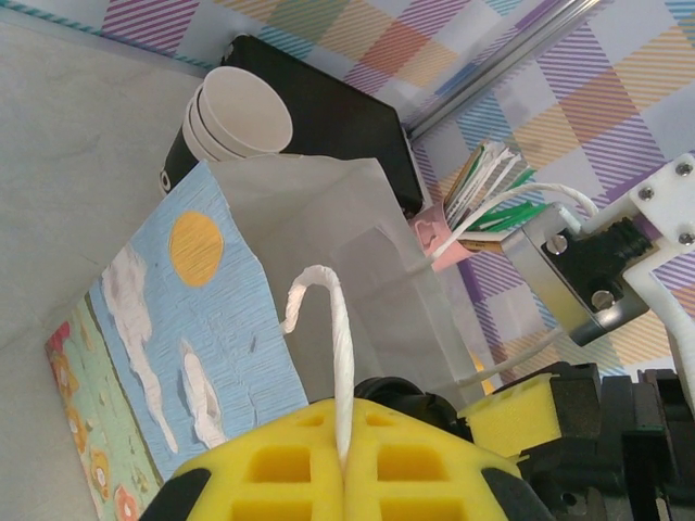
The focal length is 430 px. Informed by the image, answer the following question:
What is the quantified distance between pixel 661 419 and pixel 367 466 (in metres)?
0.099

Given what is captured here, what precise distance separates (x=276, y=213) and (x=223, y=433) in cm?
13.0

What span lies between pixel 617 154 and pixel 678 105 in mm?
94

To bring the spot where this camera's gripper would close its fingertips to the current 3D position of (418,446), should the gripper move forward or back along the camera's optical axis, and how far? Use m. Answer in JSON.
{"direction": "back", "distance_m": 0.022}

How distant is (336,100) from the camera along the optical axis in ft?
2.012

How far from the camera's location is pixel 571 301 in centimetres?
12.0

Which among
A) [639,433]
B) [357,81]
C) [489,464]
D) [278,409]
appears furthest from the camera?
[357,81]

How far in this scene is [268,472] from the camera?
0.072 m

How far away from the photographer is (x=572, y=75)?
2.313 feet

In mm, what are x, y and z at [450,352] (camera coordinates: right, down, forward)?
(60, 50, 236)

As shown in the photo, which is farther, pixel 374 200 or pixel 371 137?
pixel 371 137

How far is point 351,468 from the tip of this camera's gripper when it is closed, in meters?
0.030

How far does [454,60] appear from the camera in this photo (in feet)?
2.465

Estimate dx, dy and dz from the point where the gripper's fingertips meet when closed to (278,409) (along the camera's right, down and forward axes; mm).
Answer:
(-22, 16, 53)

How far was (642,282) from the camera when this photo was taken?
108 mm

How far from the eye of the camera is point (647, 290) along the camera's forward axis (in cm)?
10.7

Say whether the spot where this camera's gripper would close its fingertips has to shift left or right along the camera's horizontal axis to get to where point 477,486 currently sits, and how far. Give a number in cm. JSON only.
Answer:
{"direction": "right", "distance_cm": 1.8}

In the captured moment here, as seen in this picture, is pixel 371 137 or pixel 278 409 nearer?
pixel 278 409

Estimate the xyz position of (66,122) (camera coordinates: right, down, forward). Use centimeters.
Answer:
(-26.8, -13.6, 41.1)

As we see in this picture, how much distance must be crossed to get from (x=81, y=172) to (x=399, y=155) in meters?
0.434

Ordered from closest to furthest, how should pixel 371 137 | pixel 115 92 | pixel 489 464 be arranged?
pixel 489 464 < pixel 115 92 < pixel 371 137

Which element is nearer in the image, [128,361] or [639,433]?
[639,433]

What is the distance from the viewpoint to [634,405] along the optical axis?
0.414 ft

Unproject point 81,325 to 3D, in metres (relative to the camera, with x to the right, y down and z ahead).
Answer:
(-0.162, 0.039, 0.264)

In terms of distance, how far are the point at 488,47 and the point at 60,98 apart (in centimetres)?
66.8

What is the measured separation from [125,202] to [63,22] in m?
0.235

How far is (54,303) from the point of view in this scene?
1.131ft
